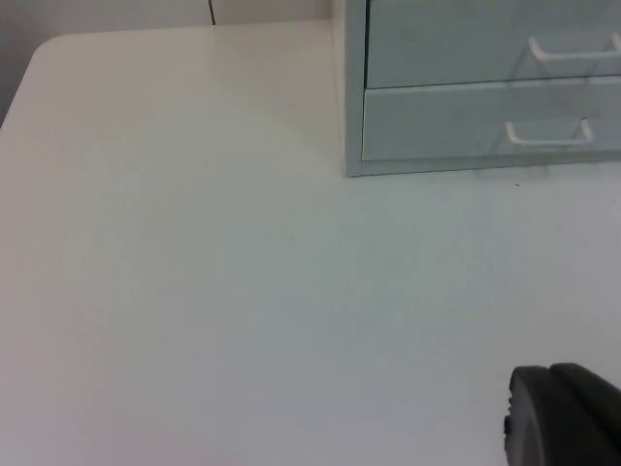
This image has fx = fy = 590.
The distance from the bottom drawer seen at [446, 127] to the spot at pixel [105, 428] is 359 mm.
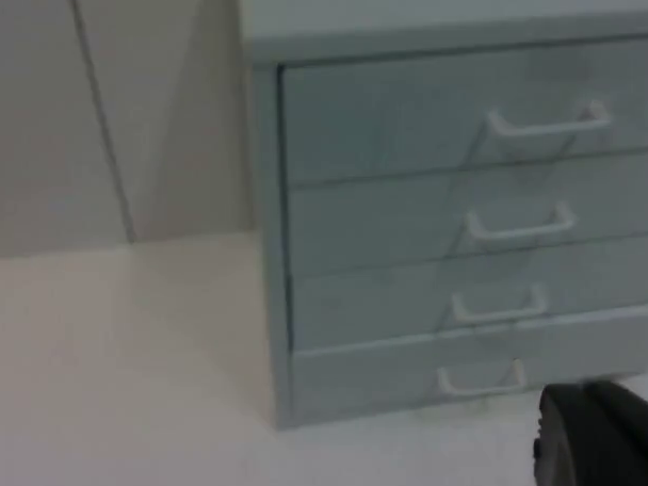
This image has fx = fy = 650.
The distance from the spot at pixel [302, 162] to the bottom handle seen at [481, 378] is 278 mm.
